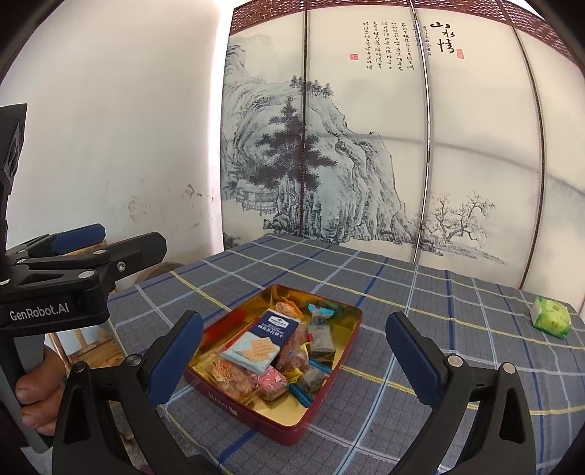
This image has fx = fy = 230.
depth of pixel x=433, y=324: 36 centimeters.
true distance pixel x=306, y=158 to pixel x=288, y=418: 88 centimeters.
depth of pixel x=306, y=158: 87 centimeters.
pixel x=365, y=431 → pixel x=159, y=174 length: 116 centimeters.
